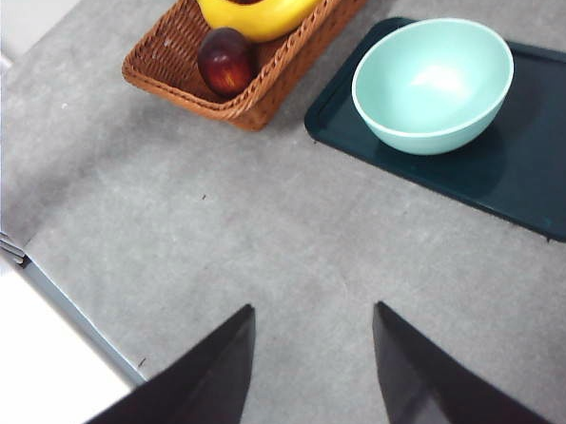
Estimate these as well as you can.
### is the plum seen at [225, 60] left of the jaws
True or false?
true

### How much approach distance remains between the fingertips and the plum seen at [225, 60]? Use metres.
About 0.343 m, forward only.

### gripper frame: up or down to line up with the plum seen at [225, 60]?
Go up.

